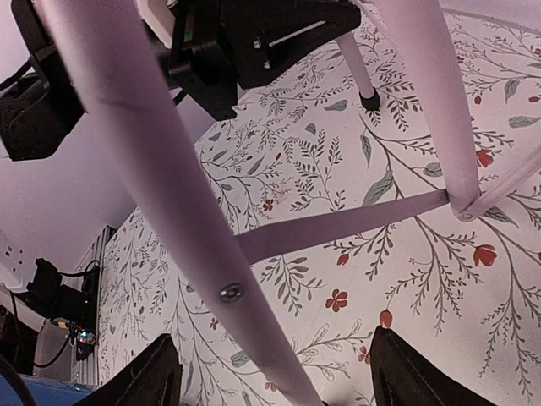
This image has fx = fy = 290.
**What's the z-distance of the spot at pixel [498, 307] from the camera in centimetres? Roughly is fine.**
About 12 cm.

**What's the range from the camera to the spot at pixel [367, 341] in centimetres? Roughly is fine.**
The camera is 16 cm from the spot at pixel [367, 341].

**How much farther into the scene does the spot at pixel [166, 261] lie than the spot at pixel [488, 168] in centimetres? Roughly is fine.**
Around 19 cm deeper.

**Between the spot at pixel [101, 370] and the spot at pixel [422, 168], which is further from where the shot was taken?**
The farther one is the spot at pixel [101, 370].

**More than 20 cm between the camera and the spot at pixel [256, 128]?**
yes

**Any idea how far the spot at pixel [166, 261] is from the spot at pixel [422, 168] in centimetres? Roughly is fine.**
About 32 cm, straight-line.

